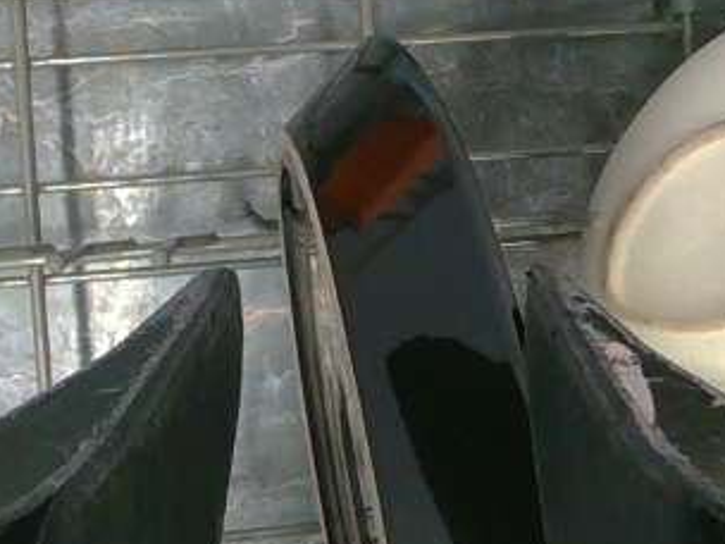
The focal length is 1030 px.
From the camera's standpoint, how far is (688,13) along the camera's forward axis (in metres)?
0.367

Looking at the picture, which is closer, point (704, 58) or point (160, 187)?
point (704, 58)

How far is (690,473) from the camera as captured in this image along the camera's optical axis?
7.7 cm

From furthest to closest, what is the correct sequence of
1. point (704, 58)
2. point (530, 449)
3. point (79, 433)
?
point (704, 58)
point (530, 449)
point (79, 433)

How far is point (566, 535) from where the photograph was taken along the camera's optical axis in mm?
114

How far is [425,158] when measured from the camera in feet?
0.494

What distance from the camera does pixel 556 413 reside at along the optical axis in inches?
4.55

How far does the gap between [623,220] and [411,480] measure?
0.165m

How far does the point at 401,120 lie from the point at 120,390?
7.1 centimetres

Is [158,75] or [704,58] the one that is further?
[158,75]

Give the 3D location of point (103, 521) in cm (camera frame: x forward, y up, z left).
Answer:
(7.9, -1.8, 1.9)

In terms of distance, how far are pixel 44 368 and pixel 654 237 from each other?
0.214m

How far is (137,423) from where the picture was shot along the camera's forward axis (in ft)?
0.304

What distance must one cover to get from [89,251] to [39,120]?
0.160 ft

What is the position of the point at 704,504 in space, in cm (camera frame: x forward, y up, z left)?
(6.9, -1.5, -2.3)

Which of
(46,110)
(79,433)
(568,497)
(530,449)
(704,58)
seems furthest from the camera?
(46,110)

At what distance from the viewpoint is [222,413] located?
12.8 centimetres

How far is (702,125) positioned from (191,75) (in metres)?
0.180

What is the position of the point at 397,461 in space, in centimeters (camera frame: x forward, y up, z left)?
(13.3, -2.4, -0.4)

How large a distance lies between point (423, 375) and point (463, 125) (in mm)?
242

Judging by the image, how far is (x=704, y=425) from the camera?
89mm

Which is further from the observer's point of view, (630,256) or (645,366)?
(630,256)

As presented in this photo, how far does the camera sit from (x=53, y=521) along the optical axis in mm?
70
